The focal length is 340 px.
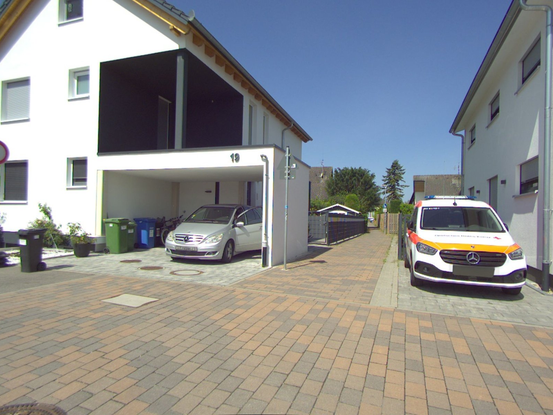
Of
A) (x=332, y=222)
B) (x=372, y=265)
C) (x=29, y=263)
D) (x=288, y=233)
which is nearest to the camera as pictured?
(x=29, y=263)

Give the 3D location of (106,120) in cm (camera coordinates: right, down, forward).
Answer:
(-566, -278, 1106)

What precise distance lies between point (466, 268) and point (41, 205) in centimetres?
1237

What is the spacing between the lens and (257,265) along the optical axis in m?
8.54

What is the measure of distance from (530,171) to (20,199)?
15.5m

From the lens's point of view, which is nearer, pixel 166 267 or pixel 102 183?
pixel 166 267

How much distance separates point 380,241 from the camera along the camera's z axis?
18.7m

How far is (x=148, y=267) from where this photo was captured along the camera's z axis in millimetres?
7748

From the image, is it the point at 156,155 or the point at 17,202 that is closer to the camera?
the point at 156,155

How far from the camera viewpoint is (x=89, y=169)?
10663mm

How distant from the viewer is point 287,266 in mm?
8564

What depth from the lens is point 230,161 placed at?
916 cm

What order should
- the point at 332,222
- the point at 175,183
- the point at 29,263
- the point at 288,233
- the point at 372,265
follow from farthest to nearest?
the point at 332,222 → the point at 175,183 → the point at 288,233 → the point at 372,265 → the point at 29,263

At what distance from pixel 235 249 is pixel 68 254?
16.0ft

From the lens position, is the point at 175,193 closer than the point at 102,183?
No

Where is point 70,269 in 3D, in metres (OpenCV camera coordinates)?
(-4.57, 1.33, 7.33)

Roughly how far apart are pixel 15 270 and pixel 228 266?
15.2ft

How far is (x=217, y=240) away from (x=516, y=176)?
26.1 feet

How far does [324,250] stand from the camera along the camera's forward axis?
1264cm

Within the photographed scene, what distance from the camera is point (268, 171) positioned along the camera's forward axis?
348 inches

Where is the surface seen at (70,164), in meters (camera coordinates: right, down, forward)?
(-6.91, -1.37, 11.09)

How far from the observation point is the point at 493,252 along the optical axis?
581cm

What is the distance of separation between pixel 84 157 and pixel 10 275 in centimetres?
497
